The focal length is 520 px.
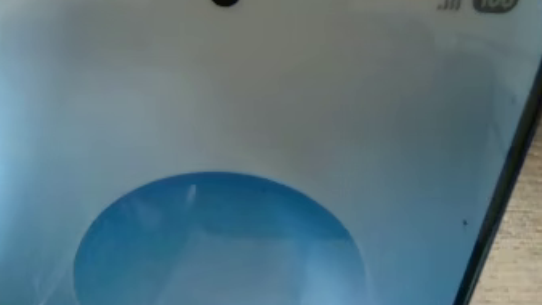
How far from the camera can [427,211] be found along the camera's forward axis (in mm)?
68

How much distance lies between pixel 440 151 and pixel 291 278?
0.026 m

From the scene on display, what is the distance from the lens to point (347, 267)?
0.072m

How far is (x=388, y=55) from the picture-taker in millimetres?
58

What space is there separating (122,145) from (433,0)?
0.038 meters

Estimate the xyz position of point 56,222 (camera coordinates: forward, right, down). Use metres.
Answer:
(0.066, -0.028, 0.009)

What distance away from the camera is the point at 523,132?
0.063 metres

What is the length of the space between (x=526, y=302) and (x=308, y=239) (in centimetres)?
11.9

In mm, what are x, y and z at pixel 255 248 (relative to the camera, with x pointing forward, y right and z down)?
(70, -2, 13)

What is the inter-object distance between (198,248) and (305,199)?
16 millimetres

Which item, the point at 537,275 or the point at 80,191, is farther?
the point at 537,275

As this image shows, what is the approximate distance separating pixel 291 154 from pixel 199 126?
0.037ft

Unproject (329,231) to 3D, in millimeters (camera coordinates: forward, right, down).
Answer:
(69, 8, 11)

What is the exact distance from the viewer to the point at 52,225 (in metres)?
0.066

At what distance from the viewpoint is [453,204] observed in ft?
0.222

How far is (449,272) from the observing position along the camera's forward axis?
0.073 meters

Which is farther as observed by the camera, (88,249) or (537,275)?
(537,275)

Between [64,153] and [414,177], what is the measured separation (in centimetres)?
4.3

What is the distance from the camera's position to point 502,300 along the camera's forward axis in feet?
0.510

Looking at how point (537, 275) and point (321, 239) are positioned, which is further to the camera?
point (537, 275)

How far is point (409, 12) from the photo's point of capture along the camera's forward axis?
5.5 centimetres
